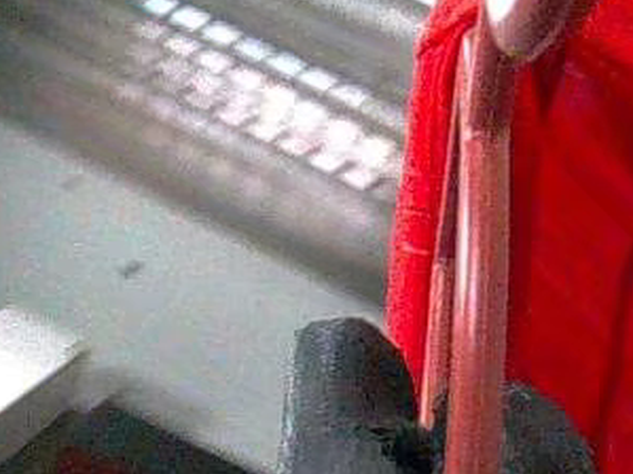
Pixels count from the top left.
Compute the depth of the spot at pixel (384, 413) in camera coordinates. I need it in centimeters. 7.3 centimeters
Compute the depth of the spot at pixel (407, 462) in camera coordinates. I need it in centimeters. 6.5 centimeters
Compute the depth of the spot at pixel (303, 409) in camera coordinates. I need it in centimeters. 7.6 centimeters
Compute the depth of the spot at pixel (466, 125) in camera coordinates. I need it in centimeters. 7.0 centimeters
